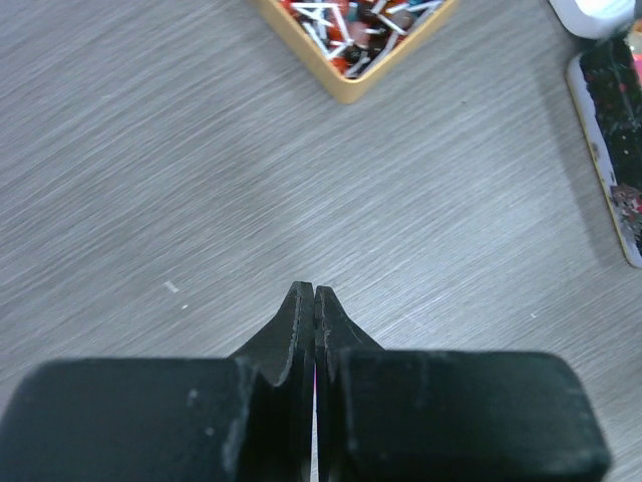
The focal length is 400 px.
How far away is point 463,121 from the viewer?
28.9 cm

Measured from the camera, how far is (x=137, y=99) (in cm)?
28.4

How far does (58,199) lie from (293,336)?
27.6 cm

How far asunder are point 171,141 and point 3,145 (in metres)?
0.12

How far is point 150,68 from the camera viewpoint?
282 millimetres

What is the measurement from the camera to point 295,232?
0.960 ft

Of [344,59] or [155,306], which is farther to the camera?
[155,306]

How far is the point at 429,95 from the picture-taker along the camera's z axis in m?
0.29

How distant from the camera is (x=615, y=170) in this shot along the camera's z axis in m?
0.28

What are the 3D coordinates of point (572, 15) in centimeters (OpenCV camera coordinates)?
(17.6, -16.0, 27.4)

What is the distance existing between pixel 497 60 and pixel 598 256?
166 millimetres

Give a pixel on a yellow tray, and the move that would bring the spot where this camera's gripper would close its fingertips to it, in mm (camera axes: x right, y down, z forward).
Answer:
(346,88), offset (19, -117, 102)

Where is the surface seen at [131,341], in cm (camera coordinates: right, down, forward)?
(-14.4, 7.5, 29.6)

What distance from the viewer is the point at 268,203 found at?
0.29 meters

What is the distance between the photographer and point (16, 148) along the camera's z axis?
0.933 feet

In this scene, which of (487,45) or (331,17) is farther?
(487,45)

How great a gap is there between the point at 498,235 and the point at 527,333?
0.08 meters
